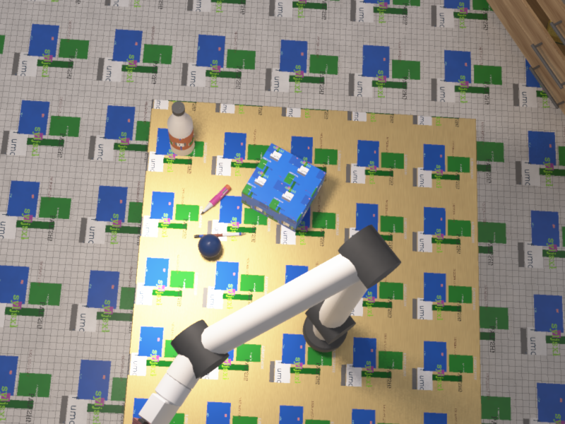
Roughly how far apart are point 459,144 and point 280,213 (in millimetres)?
513

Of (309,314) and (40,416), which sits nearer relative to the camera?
(309,314)

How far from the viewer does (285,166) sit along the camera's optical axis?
2.393 metres

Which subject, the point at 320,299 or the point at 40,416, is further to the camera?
the point at 40,416

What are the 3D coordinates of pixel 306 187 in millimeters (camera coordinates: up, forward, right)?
(58, 2379, 56)

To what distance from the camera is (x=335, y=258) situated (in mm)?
1805

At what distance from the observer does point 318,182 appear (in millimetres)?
2385

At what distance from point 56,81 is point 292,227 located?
4.006 feet

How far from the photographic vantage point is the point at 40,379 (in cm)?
296.0

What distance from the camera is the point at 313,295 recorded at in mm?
1811

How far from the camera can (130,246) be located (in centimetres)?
309.8

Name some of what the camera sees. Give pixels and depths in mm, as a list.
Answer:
- box (282, 187): 2376 mm
- bottle (180, 130): 2333 mm

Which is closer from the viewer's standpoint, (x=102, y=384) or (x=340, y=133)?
(x=340, y=133)

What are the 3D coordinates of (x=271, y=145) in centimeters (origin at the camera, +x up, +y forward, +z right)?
(15.9, 240.7, -2.6)

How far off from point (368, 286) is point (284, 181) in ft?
2.156

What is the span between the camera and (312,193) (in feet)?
7.793

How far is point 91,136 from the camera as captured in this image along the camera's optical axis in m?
3.201

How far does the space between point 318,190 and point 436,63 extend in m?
1.078
